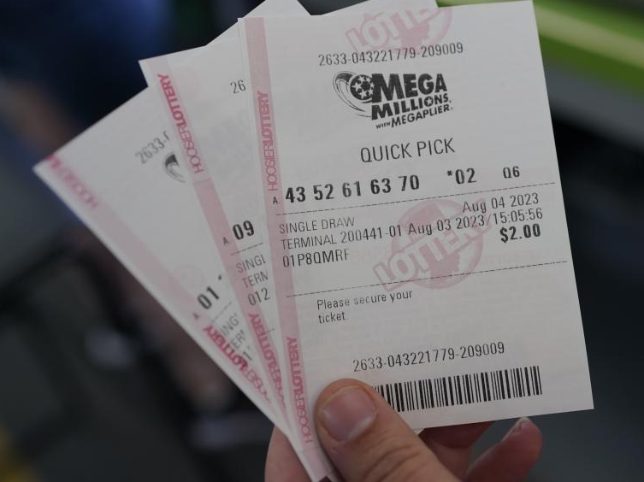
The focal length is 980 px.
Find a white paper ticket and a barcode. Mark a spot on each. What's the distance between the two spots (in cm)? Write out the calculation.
White paper ticket: at (162, 225), depth: about 28.3 cm
Barcode: at (462, 388), depth: about 28.1 cm
Gap across the image: about 9.8 cm
Depth gap = 28.3 - 28.1 = 0.2 cm
Straight-line distance = sqrt(gap across the image^2 + depth gap^2) = sqrt(9.8^2 + 0.2^2) = 9.8 cm
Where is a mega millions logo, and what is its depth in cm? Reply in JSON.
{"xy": [393, 96], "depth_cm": 27.7}
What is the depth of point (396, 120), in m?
0.277
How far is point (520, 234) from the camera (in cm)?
27.9
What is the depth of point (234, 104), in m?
0.278
